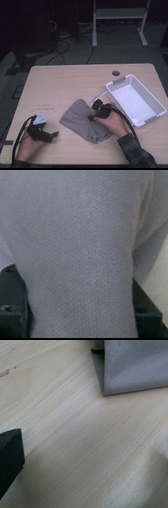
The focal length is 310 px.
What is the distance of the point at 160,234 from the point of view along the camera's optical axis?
12.5cm

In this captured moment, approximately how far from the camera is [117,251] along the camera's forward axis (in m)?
0.083

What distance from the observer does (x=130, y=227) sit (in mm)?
88

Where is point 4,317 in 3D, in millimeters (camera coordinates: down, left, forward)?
(16, 20, 75)

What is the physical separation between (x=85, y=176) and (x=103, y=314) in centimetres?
3.9

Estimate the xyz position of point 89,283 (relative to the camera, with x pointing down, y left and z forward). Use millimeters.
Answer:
(8, -1, 79)

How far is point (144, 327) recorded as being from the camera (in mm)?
79

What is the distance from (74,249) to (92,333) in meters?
0.022

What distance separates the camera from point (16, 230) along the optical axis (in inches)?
3.61

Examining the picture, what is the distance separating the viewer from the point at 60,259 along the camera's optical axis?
3.26 inches

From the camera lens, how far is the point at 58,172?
91mm

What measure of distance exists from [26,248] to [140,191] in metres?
0.037

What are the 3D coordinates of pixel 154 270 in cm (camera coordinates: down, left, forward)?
(0.7, -2.8, 13.2)

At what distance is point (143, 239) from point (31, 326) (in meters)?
0.058

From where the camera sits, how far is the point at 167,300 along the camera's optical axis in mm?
131

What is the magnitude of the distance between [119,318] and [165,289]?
0.201ft

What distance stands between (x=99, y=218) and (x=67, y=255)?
1.3 cm

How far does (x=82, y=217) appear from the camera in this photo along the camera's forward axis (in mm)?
85
